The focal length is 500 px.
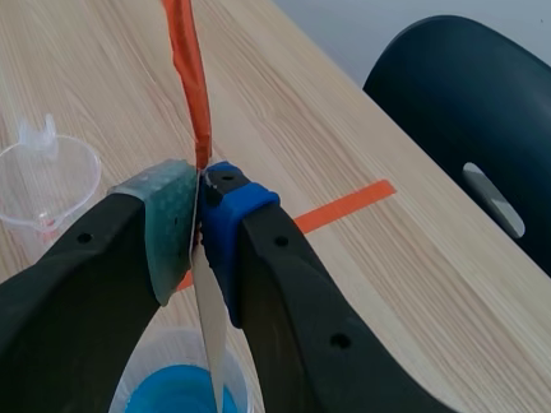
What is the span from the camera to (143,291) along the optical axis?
10.2 centimetres

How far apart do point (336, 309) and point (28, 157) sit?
0.411m

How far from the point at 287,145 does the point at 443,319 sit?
235 millimetres

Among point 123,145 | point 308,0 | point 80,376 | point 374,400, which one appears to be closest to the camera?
point 374,400

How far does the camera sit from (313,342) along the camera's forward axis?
6.7 centimetres

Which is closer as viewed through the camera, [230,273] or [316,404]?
[316,404]

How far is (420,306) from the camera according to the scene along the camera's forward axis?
0.449 meters

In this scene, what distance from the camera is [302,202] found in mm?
507

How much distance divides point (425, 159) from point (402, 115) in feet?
0.365

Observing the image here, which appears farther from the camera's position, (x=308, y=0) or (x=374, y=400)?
(x=308, y=0)

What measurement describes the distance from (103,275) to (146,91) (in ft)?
1.770

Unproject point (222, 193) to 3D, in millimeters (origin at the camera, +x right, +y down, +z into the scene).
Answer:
(-11, -3, 105)

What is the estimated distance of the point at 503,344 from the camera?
0.434 m

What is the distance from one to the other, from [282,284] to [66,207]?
43.8 centimetres

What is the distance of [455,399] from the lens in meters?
0.405

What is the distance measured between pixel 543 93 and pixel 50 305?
57.6 centimetres

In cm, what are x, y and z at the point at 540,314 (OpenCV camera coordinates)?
(23.0, 9.3, 45.3)

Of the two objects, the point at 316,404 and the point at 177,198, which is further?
the point at 177,198

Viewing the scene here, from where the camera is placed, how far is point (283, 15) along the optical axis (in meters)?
0.697

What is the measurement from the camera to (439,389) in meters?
0.408

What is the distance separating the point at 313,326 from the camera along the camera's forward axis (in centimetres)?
7.0

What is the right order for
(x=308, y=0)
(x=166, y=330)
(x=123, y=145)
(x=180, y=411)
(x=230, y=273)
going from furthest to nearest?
(x=308, y=0) → (x=123, y=145) → (x=166, y=330) → (x=180, y=411) → (x=230, y=273)

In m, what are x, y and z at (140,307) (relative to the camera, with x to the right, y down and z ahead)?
(-0.028, 0.021, 0.102)
